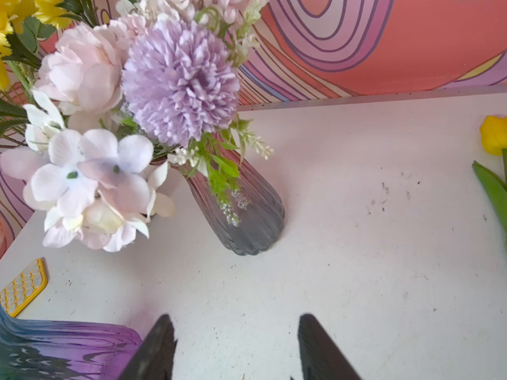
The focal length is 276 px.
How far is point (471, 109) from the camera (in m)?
0.381
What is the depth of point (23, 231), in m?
0.707
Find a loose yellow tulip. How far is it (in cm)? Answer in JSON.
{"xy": [500, 134], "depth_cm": 32.4}
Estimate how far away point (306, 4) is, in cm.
42.5
